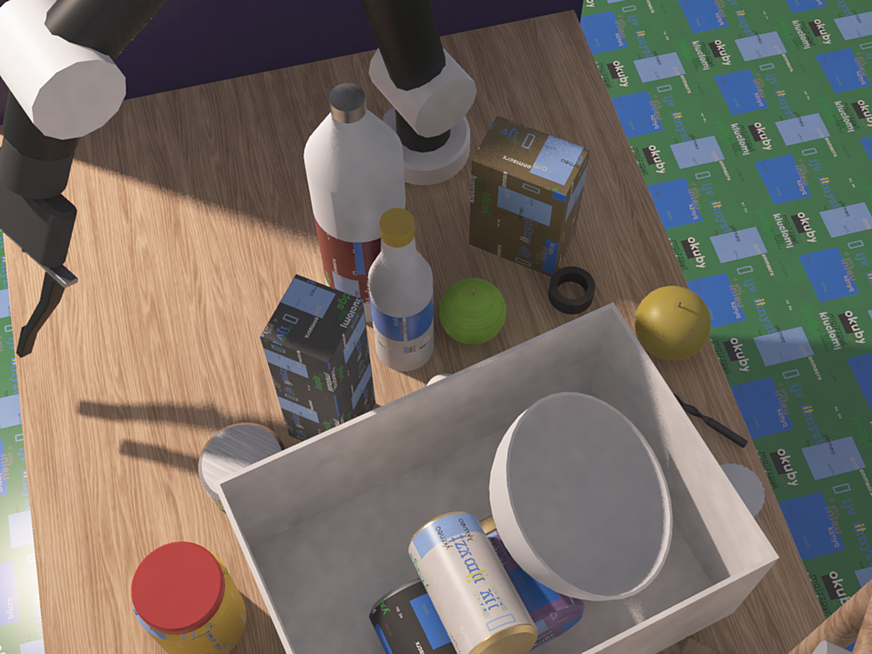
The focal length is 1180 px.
**For this image, determine the depth of the can at column 471, row 587. Tell me briefly.**
Roughly 95.1 centimetres from the viewpoint.

**Which of the spot at column 498, row 544 or the spot at column 452, row 141 is the shorter distance from the camera? Tell me briefly.**
The spot at column 498, row 544 is closer to the camera.

**Please determine how far apart the bottle at column 401, row 296 and the bowl at column 581, row 498 are. Tell me briefly.**
24.6 centimetres or so.

**what is distance of the bowl at column 581, row 498 to the camera
Tell me briefly.**
107.1 centimetres.

**Depth check: is the spot at column 845, row 418 in front of the spot at column 89, row 57 from the camera's point of view? Answer yes or no.**
no

**Work out how far the spot at column 845, row 418 is from the can at column 471, row 587. Tell me briefly.**
~134.5 centimetres

**Give me the depth of the bottle at column 401, row 296. Tell me briefly.**
Roughly 107.9 centimetres.

